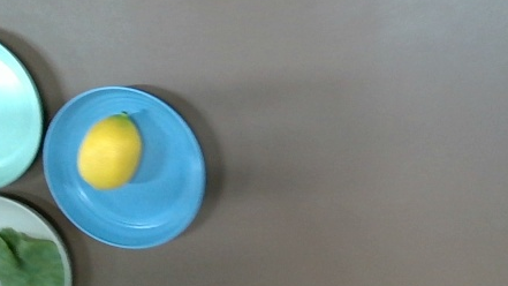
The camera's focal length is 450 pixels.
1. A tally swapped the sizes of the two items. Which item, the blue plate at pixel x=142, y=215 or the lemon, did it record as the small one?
the blue plate
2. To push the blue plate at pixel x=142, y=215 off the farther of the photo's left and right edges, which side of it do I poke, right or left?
left
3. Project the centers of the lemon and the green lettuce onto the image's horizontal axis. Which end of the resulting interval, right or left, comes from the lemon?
right
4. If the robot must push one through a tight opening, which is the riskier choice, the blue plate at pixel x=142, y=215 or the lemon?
the blue plate
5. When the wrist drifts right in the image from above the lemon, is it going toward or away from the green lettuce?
away from
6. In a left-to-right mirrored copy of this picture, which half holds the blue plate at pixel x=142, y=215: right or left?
right
